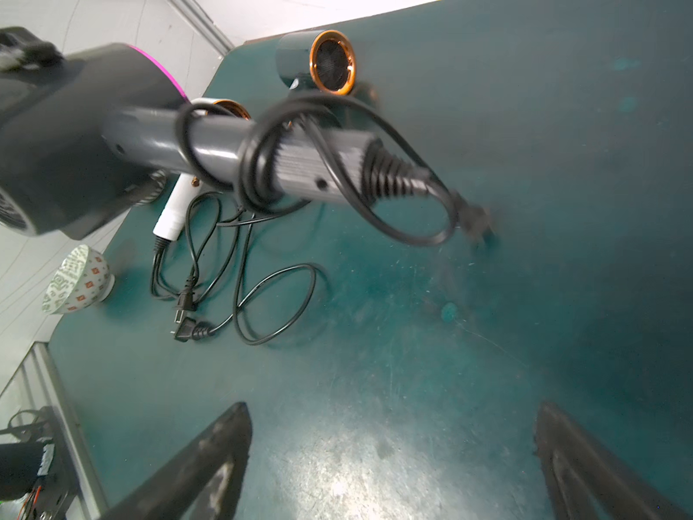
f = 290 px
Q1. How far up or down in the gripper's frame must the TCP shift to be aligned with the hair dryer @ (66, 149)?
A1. The TCP, moving up or down in the tool frame to center on the hair dryer @ (66, 149), needs to go 2.5 in up.

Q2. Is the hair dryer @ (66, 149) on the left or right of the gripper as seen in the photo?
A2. From the hand's current position, the hair dryer @ (66, 149) is to the left.

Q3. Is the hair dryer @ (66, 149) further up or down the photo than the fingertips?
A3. The hair dryer @ (66, 149) is further up in the photo.

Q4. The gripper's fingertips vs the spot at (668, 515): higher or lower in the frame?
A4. The gripper's fingertips are higher in the frame.

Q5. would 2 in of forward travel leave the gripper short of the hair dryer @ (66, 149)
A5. Yep

